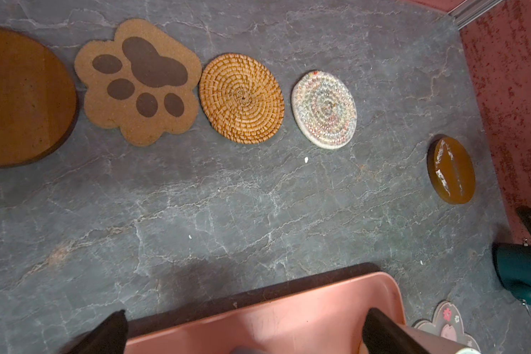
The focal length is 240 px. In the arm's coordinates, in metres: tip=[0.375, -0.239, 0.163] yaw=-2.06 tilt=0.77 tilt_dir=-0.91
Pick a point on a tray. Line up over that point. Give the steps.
Tray: pixel (306, 326)
Going straight down, the gripper lands at: (185, 278)
Gap right in the image ≈ 0.133 m
Gap up in the image ≈ -0.055 m
Image right, in the arm's axes = (cos(yaw), sin(yaw)) = (cos(-2.06), sin(-2.06)) = (-0.470, -0.883)
Image up, in the arm's axes = (-sin(yaw), cos(yaw)) = (0.883, -0.470)
Move = gap right × image right + gap up × image up = 0.133 × (-0.470, -0.883) + (-0.055) × (0.883, -0.470) = (-0.111, -0.092) m
Goal = tip + move = (0.375, -0.239) + (-0.111, -0.092) = (0.264, -0.331) m
Distance to move = √((-0.111)² + (-0.092)²) = 0.144 m
Lined up to begin with (within 0.02 m)? 0.144 ≥ 0.02, so no
